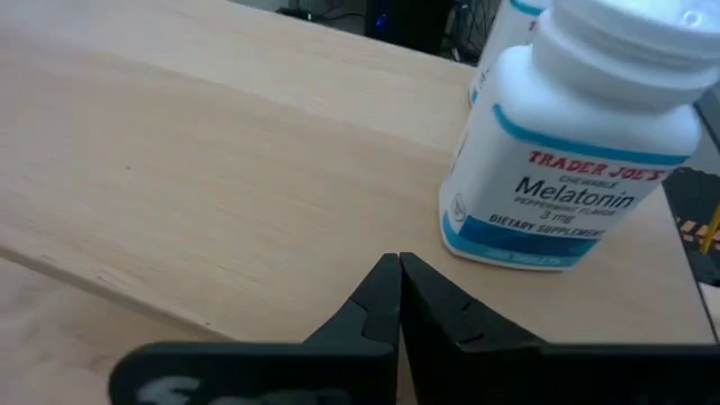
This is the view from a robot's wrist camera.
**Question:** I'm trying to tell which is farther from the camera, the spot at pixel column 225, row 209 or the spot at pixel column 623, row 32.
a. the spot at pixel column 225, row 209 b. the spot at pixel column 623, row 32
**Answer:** a

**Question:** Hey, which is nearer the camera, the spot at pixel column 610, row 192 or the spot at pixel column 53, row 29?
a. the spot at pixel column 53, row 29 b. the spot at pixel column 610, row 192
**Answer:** b

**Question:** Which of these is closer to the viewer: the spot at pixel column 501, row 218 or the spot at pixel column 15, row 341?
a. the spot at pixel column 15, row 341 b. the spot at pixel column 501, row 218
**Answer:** b

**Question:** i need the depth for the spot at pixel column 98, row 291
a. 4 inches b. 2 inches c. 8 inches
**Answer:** a

